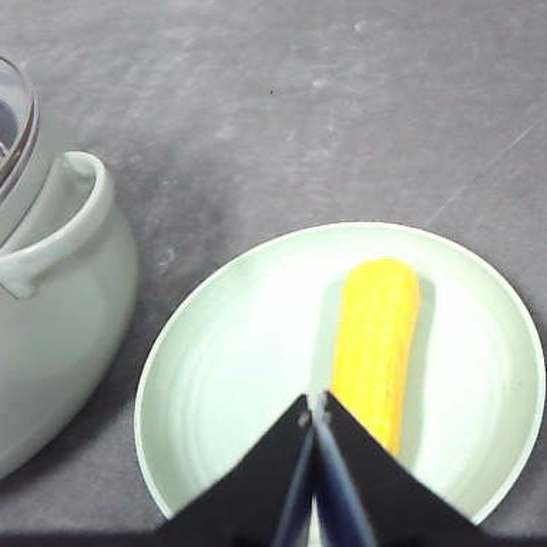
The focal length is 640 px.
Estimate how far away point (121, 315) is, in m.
0.349
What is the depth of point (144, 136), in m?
0.528
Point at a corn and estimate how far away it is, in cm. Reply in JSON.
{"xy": [373, 349], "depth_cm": 29.9}
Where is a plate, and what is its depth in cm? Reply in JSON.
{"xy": [220, 372], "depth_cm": 35.2}
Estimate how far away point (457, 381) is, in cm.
31.9
